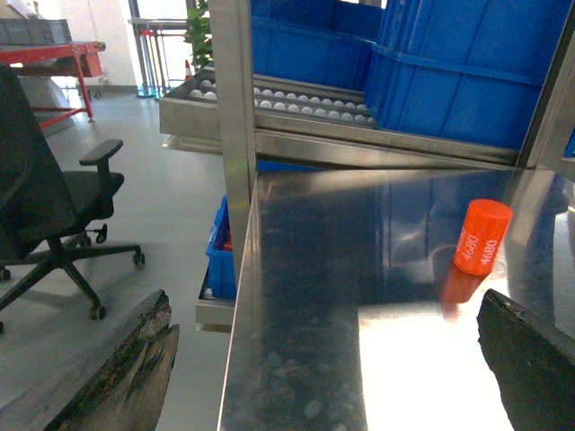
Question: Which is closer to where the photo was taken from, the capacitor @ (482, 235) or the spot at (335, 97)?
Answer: That would be the capacitor @ (482, 235).

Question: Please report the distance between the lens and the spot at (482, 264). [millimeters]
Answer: The camera is 436 millimeters from the spot at (482, 264).

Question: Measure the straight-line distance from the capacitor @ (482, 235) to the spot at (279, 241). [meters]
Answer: Roughly 0.258 meters in a straight line.

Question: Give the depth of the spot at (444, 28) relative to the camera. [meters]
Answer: Estimated at 0.704 meters.

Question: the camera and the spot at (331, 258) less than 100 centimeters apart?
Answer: yes

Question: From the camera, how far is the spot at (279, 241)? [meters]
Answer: I'd say 0.513 meters.

